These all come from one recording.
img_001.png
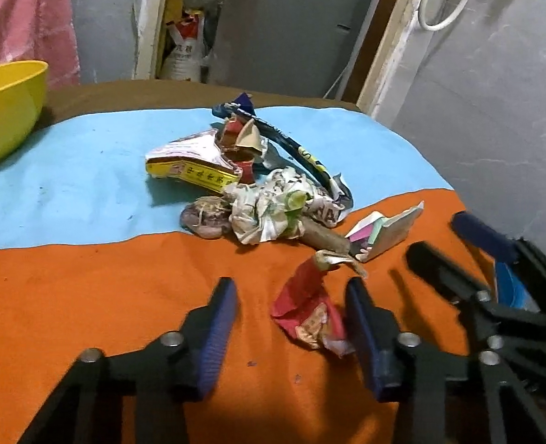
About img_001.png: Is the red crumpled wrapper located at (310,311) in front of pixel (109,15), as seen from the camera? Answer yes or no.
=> Yes.
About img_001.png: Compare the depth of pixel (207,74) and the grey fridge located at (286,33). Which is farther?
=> Pixel (207,74).
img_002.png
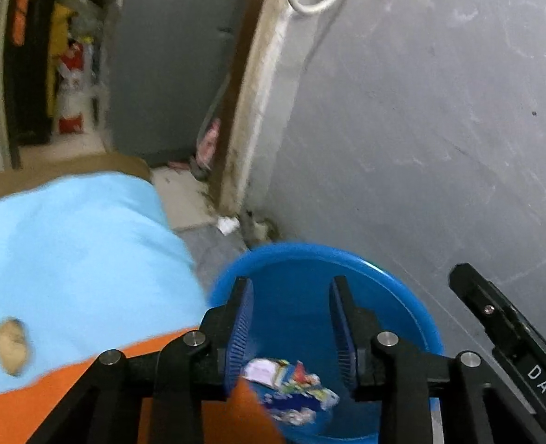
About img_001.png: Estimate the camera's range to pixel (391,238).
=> 159 millimetres.
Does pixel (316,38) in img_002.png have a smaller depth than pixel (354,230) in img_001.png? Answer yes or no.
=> No.
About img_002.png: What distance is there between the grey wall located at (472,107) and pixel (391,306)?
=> 389 millimetres.
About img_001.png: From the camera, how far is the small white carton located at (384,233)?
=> 150 millimetres.
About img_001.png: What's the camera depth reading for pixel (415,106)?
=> 824 millimetres.
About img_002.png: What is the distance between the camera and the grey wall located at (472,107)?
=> 400 millimetres.
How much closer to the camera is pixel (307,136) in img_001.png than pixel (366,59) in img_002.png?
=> 294 millimetres.
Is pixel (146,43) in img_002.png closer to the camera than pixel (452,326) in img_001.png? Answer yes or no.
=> No.
